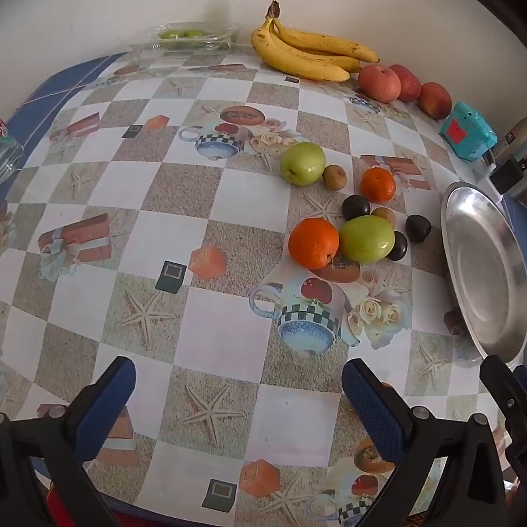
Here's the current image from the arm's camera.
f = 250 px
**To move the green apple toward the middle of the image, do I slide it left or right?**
left

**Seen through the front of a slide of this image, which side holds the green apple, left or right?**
right

